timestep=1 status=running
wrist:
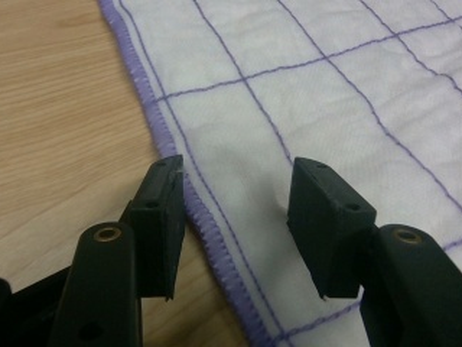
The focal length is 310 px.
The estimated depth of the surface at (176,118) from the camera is 12.9 cm.
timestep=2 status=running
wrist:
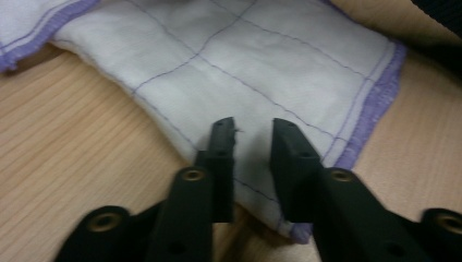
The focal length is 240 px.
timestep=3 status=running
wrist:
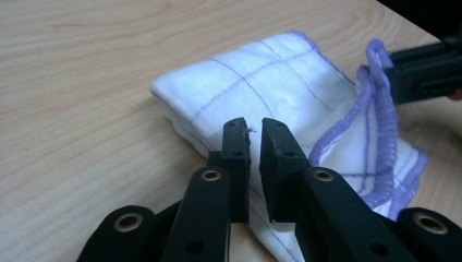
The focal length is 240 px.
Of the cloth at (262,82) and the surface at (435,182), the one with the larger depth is the surface at (435,182).
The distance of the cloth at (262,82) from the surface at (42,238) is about 12.2 cm.
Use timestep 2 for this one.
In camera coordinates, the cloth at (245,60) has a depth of 13.2 cm.
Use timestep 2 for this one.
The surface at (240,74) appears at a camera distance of 12.5 cm.
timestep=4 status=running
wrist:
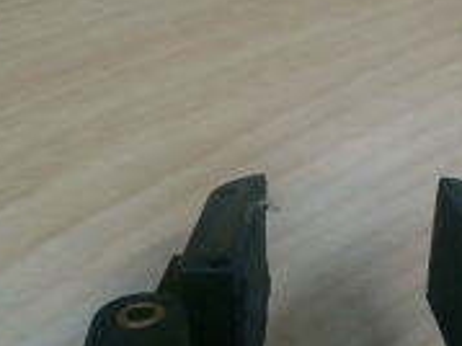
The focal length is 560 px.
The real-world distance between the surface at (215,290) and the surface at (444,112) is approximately 10.0 cm.
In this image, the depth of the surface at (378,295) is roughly 11.8 cm.
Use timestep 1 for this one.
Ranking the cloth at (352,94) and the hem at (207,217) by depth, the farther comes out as the cloth.
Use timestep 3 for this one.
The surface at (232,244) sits 11.4 cm from the camera.
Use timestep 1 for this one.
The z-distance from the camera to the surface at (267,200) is 11.6 cm.
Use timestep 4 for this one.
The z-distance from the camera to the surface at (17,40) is 16.3 cm.
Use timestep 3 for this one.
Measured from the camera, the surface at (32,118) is 12.6 cm away.
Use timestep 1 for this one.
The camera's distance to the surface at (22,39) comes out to 14.1 cm.
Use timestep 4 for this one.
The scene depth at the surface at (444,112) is 14.6 cm.
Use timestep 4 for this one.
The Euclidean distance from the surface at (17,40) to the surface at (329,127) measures 8.9 cm.
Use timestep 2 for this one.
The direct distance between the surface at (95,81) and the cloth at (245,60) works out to 8.4 cm.
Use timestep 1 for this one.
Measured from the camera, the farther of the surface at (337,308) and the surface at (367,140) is the surface at (367,140).
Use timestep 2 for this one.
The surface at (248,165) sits 9.6 cm from the camera.
